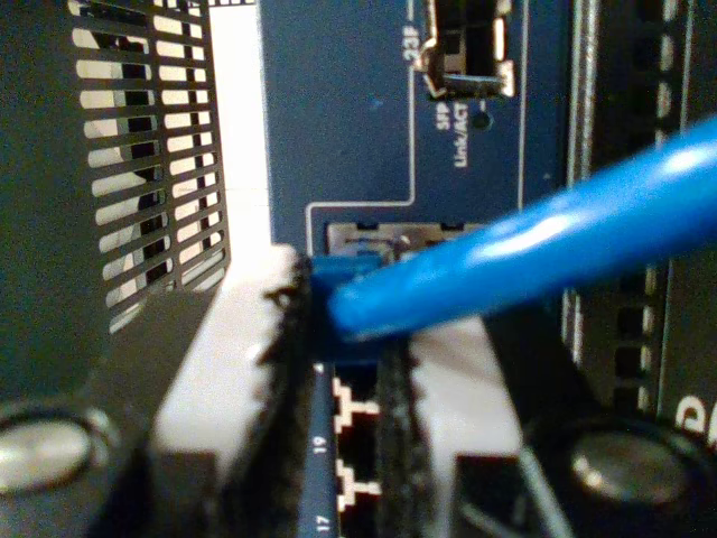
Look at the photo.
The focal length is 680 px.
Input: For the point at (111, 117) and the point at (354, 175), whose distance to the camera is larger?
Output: the point at (111, 117)
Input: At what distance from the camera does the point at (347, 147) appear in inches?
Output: 4.1 in
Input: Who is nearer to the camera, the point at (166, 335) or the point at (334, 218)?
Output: the point at (166, 335)
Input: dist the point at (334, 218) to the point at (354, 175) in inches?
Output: 0.3 in
